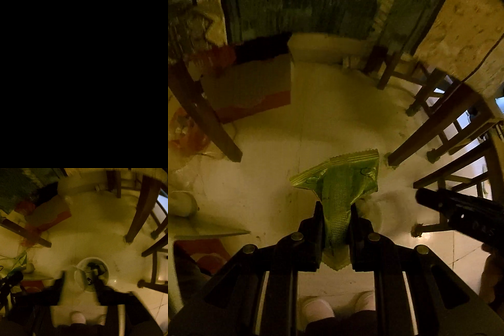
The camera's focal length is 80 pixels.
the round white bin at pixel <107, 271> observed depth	0.353 meters
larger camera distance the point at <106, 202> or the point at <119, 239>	the point at <106, 202>
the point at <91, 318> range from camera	0.423 meters
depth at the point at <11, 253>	0.579 meters
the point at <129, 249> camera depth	0.469 meters
